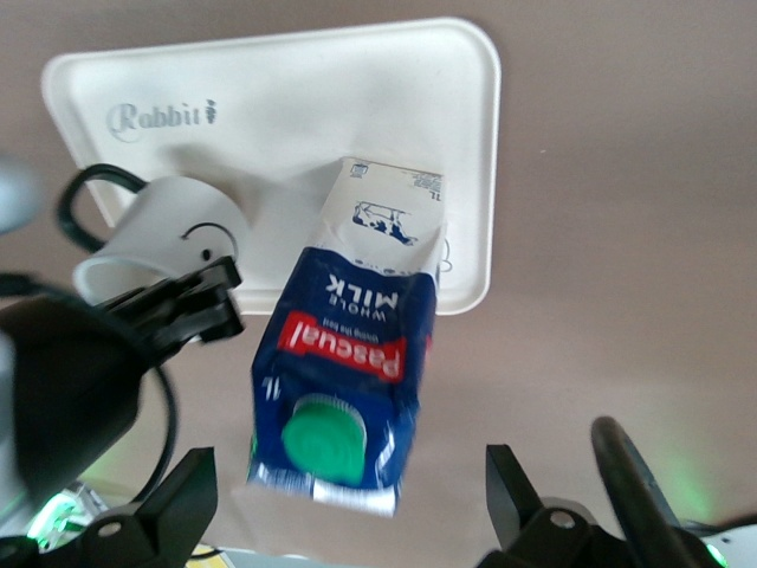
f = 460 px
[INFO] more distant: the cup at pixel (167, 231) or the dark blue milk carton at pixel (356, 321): The cup.
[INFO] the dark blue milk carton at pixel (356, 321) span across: 7 cm.
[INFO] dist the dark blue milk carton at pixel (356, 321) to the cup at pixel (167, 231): 15 cm.
